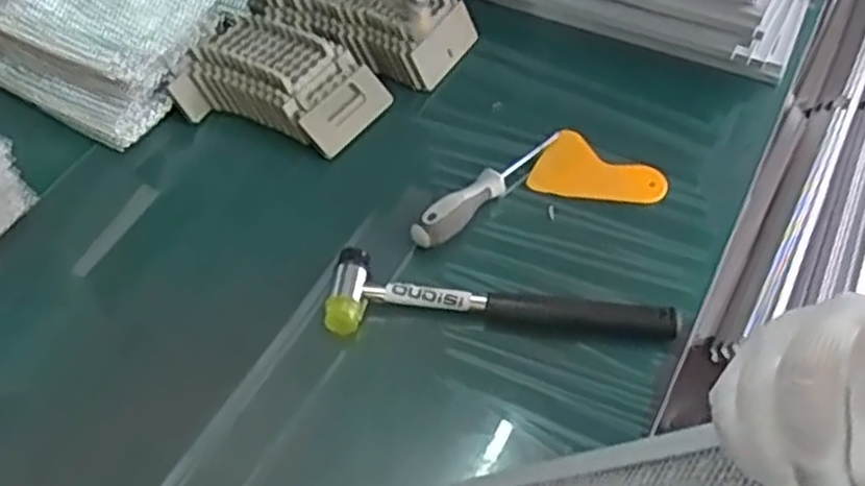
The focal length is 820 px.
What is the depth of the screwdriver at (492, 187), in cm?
64.3
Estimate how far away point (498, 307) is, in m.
0.569
